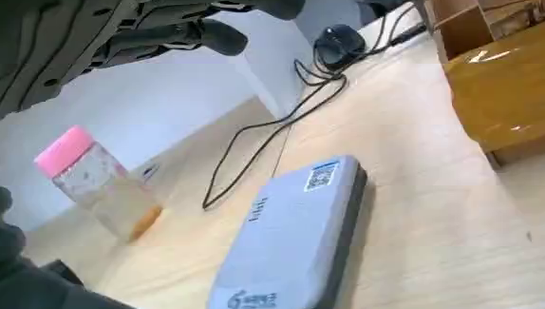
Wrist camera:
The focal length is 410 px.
the surface at column 129, row 246 further from lens than the surface at column 50, row 125 Answer: no
What's the spatial distance between the surface at column 159, row 70 and the surface at column 11, row 164, in inches? Leave out the unit. Answer: 16.9
Camera-to-surface at column 397, row 179 range, in inches? Leave out the unit. Answer: 10.6
